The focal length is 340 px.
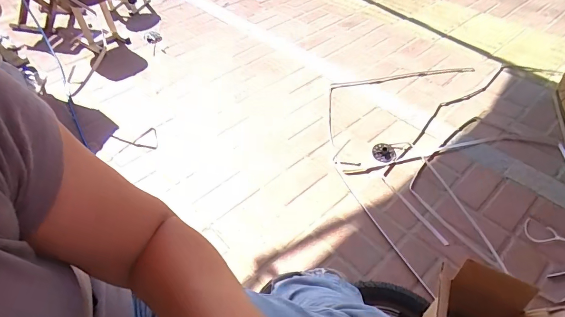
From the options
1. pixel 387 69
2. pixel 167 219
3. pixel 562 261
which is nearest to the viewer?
pixel 167 219

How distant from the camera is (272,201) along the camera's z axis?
1059mm

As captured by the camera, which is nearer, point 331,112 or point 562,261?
point 562,261

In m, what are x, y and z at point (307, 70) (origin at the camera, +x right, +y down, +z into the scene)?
(0.113, -0.399, 1.524)

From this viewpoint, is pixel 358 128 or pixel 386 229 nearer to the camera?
pixel 386 229

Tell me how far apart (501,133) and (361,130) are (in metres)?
0.481

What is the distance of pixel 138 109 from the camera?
145.2 centimetres

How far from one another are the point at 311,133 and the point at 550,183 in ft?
2.485

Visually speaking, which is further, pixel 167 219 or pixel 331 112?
pixel 331 112

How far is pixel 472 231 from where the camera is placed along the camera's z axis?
91.5cm

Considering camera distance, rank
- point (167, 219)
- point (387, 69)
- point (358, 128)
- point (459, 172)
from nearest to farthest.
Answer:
point (167, 219) → point (459, 172) → point (358, 128) → point (387, 69)

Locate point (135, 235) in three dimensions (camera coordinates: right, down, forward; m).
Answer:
(-0.134, 0.071, 0.306)

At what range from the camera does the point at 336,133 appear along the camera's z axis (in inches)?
46.61

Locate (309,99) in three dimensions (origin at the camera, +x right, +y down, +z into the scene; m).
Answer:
(0.109, -0.241, 1.365)

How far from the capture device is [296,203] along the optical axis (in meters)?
0.996

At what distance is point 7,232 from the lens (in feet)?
0.602

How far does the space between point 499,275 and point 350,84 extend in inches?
38.19

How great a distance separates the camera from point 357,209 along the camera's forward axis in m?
0.983

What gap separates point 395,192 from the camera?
40.22 inches

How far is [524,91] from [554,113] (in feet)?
0.442

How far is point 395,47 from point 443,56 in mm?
201

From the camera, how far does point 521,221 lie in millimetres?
936

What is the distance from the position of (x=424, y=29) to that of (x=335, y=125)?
2.442 ft
